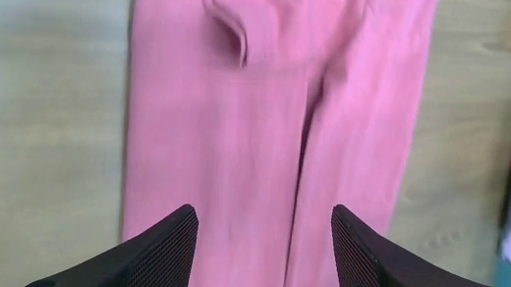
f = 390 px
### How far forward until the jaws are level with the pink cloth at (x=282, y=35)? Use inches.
5.6

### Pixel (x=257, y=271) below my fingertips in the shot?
Yep.

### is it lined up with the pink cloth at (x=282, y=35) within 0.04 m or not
Yep.

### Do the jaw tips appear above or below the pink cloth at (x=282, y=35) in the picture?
Below.

